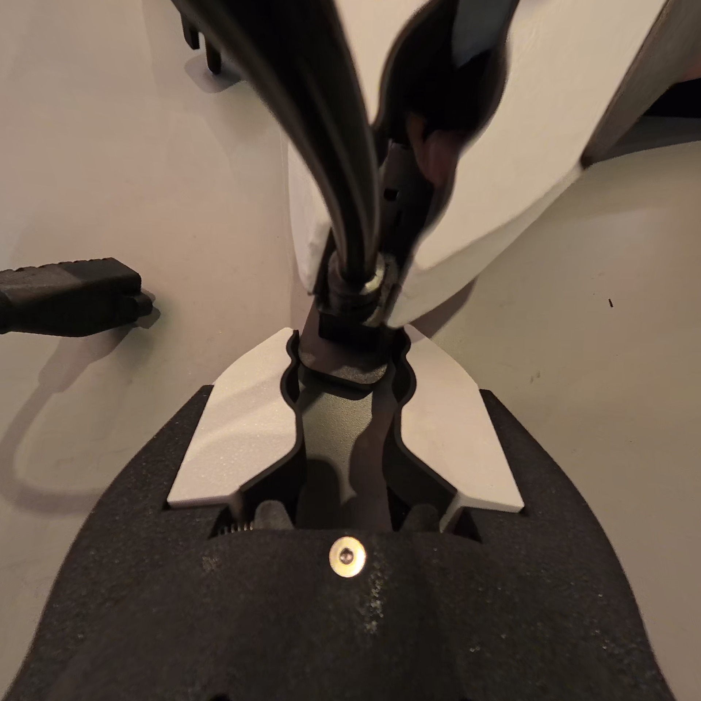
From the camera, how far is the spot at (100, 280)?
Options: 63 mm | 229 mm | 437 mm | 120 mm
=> 120 mm
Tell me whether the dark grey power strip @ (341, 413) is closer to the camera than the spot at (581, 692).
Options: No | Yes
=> No
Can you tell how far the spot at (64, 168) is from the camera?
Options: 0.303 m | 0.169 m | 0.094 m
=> 0.169 m
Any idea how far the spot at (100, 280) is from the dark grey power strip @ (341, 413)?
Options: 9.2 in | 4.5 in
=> 4.5 in
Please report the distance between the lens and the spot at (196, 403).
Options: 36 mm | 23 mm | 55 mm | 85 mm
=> 85 mm
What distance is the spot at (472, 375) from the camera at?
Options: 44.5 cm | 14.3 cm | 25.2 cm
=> 14.3 cm
